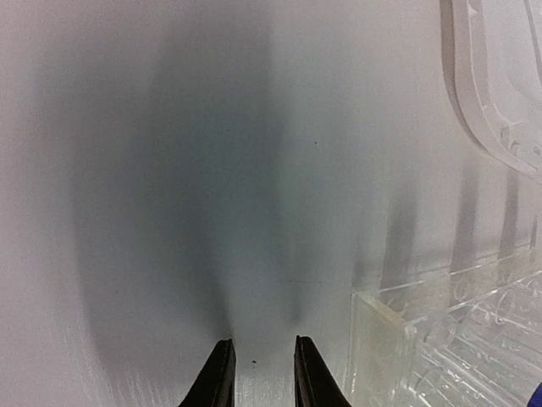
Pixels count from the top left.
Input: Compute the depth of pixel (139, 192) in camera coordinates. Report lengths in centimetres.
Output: Its depth is about 9.0 cm.
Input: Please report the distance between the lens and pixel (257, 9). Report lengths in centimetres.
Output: I'd estimate 9.3 cm.
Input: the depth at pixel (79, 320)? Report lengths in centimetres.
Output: 8.8 cm from the camera.
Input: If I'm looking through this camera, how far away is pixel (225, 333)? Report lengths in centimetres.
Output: 9.6 cm, roughly.
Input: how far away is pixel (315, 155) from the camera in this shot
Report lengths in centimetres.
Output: I'd estimate 9.9 cm.
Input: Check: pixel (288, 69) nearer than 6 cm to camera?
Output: no
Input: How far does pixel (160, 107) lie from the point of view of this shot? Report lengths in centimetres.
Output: It's 9.0 cm away.
